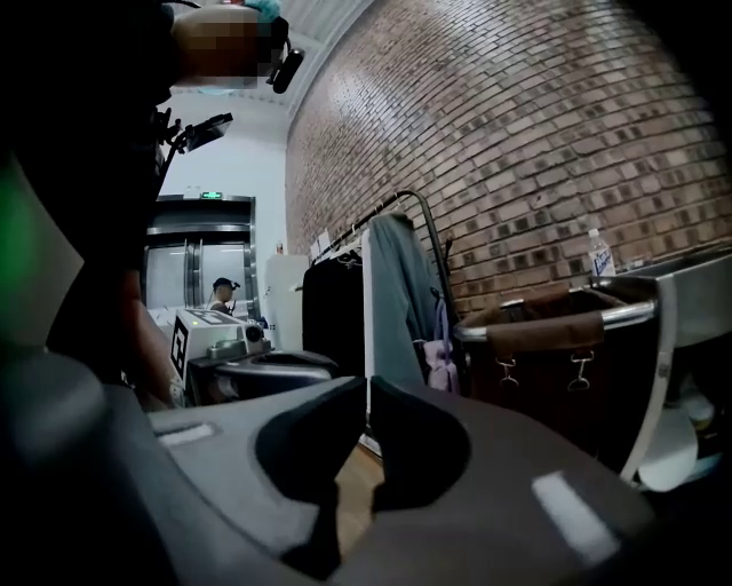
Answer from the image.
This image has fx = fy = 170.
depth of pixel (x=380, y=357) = 15.2 inches
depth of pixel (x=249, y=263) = 95.3 inches
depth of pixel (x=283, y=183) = 109.5 inches
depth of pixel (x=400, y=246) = 19.2 inches
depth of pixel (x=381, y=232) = 16.7 inches
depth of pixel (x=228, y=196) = 86.8 inches
